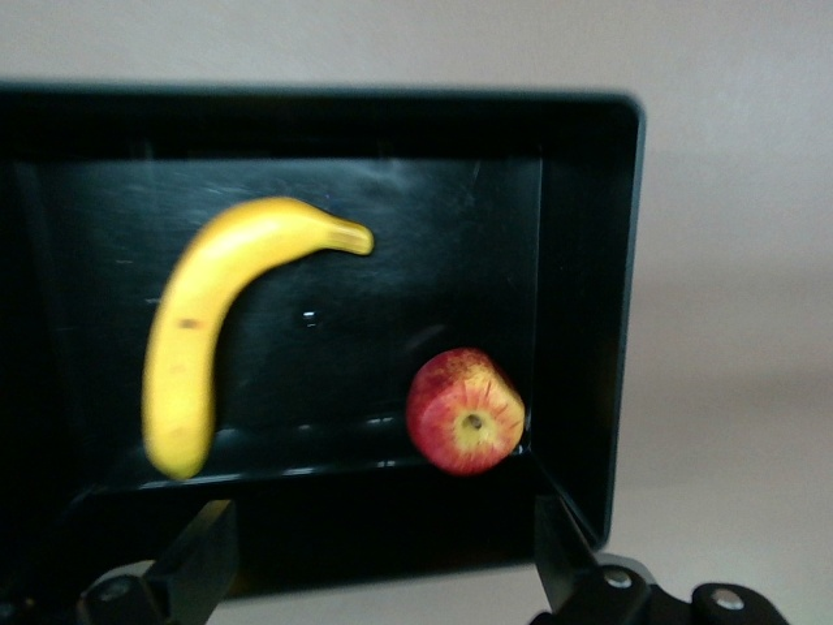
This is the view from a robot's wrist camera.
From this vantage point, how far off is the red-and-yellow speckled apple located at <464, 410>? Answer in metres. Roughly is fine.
0.28

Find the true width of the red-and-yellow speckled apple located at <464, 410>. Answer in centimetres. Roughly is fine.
6

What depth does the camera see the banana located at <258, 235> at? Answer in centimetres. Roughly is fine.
27

